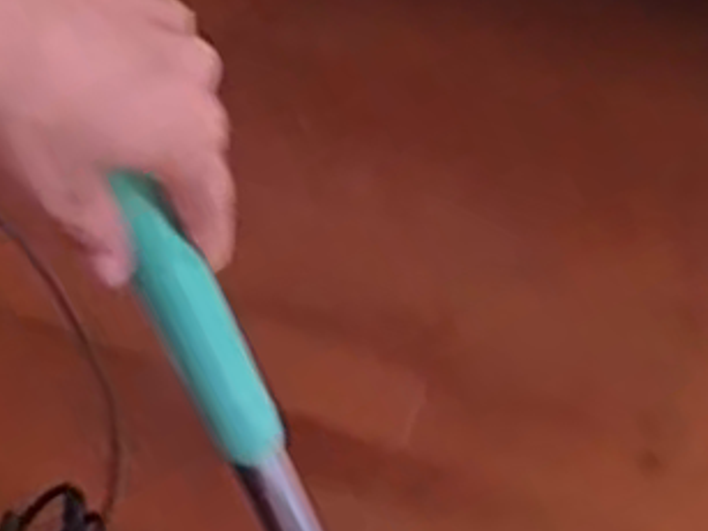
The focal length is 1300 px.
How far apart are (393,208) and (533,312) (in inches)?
7.79

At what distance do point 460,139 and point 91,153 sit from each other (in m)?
1.15

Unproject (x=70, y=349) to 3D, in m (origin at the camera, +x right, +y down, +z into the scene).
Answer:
(-0.317, 0.093, 1.471)

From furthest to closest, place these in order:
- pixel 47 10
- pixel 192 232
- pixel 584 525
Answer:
pixel 584 525
pixel 192 232
pixel 47 10

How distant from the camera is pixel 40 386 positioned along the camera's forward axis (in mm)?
1476

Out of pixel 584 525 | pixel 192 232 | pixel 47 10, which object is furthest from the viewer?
pixel 584 525

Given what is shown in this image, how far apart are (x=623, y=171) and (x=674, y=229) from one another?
0.09 meters

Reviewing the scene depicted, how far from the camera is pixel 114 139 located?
0.38 m

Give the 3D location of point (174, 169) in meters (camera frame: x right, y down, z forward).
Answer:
(-0.055, -0.029, 0.397)

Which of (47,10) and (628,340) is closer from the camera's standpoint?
(47,10)

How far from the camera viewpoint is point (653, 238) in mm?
1502

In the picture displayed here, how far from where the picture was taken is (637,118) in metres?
1.51

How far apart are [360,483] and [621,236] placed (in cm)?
41.0

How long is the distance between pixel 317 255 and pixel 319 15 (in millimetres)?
319

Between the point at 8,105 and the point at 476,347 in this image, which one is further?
the point at 476,347

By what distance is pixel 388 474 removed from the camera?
140.4 centimetres

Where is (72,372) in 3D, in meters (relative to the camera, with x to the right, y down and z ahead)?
(-0.313, 0.118, 1.467)

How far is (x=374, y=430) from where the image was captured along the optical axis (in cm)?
140.8

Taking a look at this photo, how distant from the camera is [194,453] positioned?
1437mm

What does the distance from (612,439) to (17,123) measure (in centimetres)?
113.6

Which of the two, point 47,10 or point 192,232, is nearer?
point 47,10

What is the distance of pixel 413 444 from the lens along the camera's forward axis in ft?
4.62

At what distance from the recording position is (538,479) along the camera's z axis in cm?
140.0
